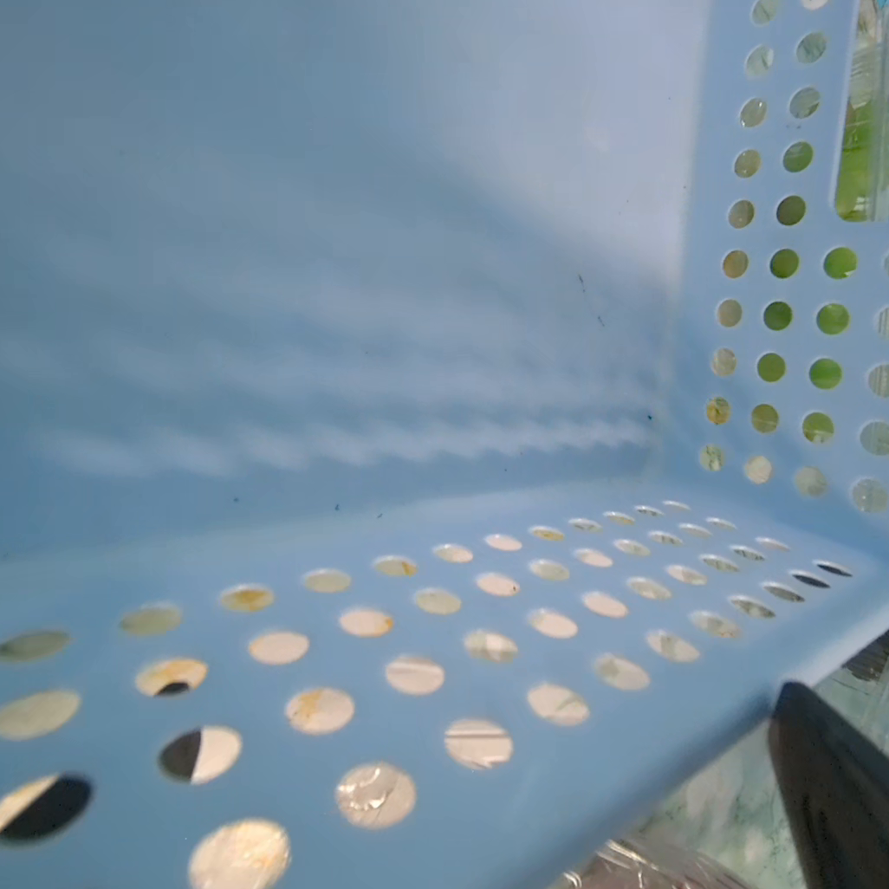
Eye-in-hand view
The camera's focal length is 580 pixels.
How far are the gripper fingertips from the pale blue perforated plastic basket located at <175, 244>? It's 94 mm.
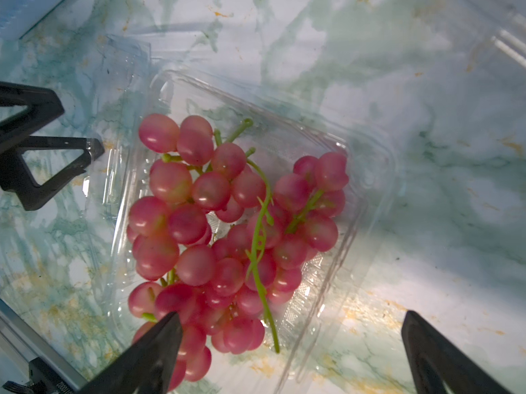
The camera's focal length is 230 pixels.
How far are the gripper fingertips from the stem located at <298, 218>? It's 47 mm.
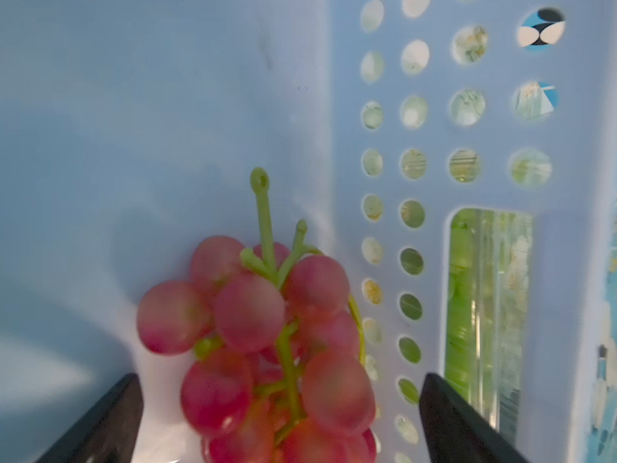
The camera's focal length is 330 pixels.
How far are the gripper fingertips from the basket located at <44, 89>? It's 94 mm.
